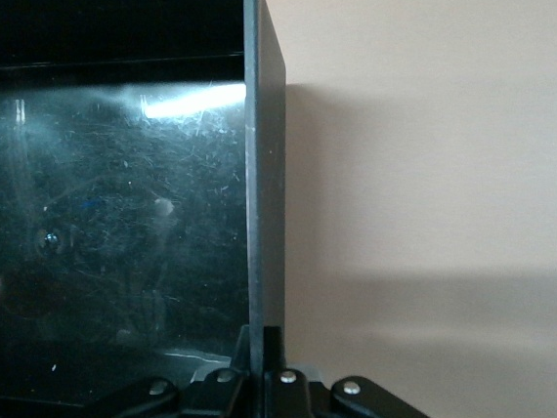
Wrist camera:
**Let me know the depth of the spot at (272, 415). [centimetres]**
9.3 centimeters

**How far off is the spot at (425, 17) from whoever took this picture, in centimetres?**
24.0 centimeters

**Estimate the camera's range to the spot at (361, 189). [centimetres]**
24.4 centimeters

**Looking at this photo, what's the depth of the spot at (314, 6), in centimetres?**
25.7 centimeters

**How far back from the lens is the spot at (379, 214), in centimetres?**
24.1 centimeters

**What's the depth of the spot at (280, 253) in this frame, in centimetres?**
18.1 centimeters

